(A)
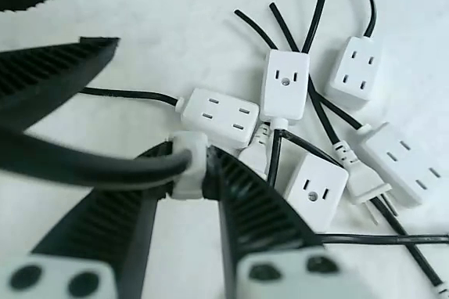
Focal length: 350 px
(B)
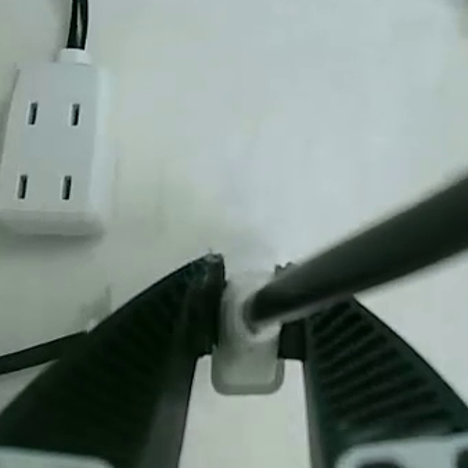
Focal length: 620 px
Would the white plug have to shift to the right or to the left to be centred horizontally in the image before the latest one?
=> Left.
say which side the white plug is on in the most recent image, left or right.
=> Left.
